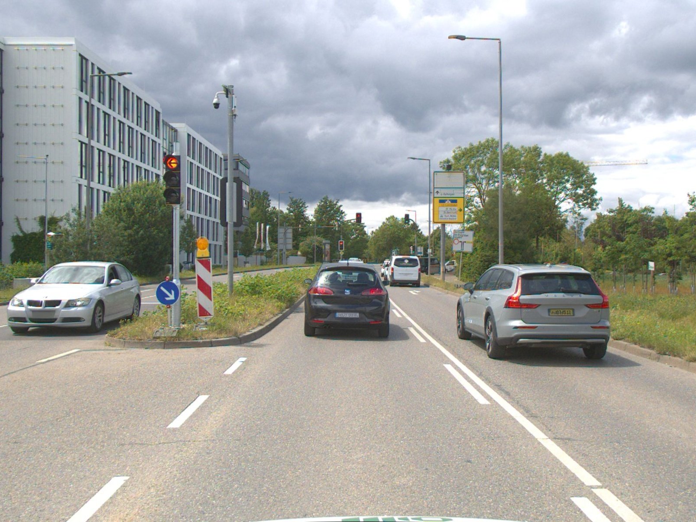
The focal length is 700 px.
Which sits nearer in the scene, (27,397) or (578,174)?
(27,397)

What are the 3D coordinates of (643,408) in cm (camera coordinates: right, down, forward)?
(310, 148, 733)

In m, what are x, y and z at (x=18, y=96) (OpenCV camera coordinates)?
(-27.43, -13.03, 58.97)

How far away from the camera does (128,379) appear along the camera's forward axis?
897 centimetres

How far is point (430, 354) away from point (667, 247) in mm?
38220

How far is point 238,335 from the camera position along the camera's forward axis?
12614 millimetres

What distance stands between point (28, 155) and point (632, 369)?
5887 cm

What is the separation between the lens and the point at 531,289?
10.5m

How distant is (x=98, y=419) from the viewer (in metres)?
6.82

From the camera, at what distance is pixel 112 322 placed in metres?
15.5

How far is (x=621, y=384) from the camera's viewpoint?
8825mm

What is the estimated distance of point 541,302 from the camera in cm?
1030

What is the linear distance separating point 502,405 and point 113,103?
67575 millimetres

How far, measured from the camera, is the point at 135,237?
136 feet

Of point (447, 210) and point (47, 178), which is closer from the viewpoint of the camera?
point (447, 210)

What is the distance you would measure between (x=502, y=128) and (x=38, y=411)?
23.8 m

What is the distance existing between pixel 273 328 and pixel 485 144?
55.0 metres

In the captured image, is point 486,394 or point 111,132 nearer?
point 486,394

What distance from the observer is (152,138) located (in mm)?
79771

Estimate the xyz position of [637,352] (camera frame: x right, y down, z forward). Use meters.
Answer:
(4.95, 1.48, 11.94)

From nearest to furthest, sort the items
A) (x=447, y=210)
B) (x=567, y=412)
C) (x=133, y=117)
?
(x=567, y=412)
(x=447, y=210)
(x=133, y=117)

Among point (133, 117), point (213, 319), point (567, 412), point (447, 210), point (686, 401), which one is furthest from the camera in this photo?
point (133, 117)

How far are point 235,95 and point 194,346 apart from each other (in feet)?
35.1
